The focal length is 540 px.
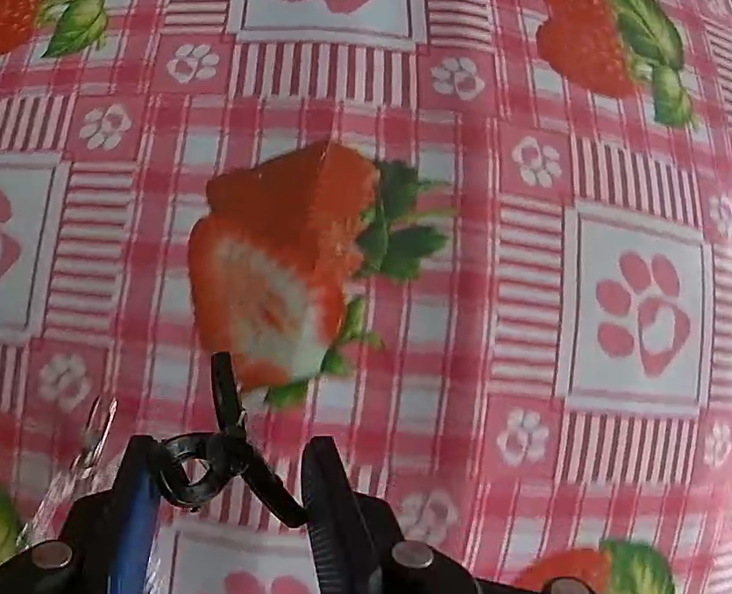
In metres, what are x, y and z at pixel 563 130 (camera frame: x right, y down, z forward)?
(0.078, -0.062, 0.192)

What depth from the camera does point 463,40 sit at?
192 mm

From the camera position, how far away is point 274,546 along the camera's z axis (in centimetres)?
16.1

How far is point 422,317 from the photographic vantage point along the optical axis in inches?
6.93

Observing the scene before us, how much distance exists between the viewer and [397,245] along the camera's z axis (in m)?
0.18

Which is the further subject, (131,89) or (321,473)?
(131,89)

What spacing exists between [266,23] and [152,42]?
4.5 cm

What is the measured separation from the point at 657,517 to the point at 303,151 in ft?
0.63

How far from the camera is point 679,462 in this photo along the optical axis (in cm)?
18.2

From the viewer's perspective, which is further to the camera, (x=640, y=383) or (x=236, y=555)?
(x=640, y=383)

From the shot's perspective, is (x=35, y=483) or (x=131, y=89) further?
(x=131, y=89)

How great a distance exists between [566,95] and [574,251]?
63mm

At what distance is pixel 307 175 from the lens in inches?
7.04

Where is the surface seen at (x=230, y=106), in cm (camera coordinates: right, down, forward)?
(-4.6, -6.9, 18.0)

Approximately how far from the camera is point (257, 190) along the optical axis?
0.18 m

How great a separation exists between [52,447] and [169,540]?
0.05 metres

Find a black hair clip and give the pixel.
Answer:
(216, 465)

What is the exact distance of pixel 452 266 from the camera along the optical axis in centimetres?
17.9
